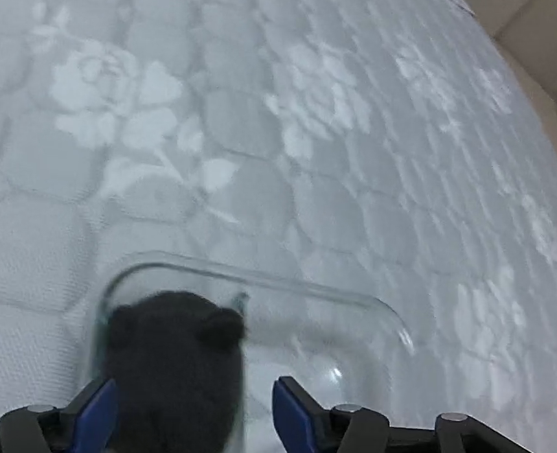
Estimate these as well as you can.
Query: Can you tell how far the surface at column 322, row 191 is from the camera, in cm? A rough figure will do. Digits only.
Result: 41
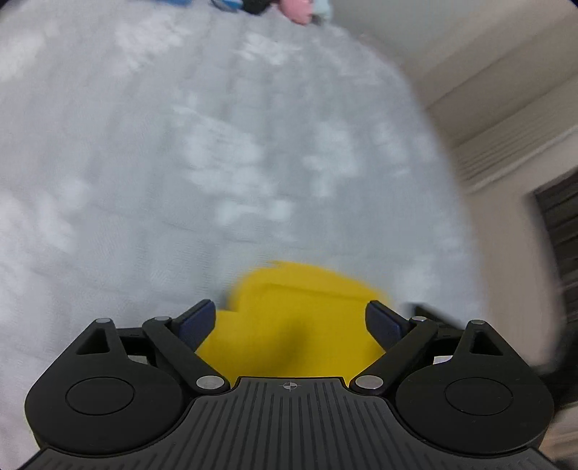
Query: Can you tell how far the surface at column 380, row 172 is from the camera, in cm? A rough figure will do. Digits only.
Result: 54
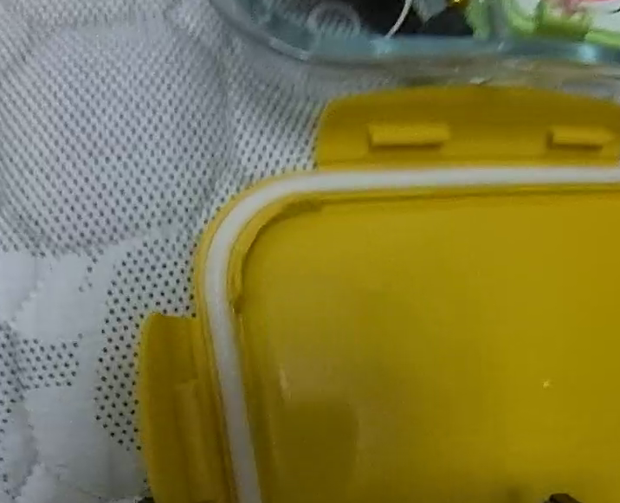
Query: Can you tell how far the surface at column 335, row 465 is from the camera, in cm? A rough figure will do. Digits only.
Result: 17
